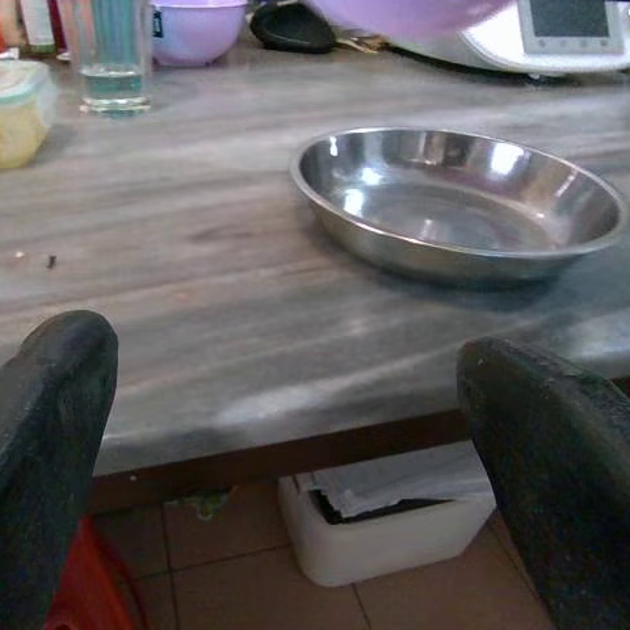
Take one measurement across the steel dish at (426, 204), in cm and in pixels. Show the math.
Actual size ≈ 14.1 cm
Edges: (301, 191), (624, 225)
Size in pixels = sqrt((624 - 301)^2 + (225 - 191)^2) = 325 px
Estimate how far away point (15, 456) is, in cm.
6.2
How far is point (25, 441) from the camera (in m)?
0.064
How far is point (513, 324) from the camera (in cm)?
21.6
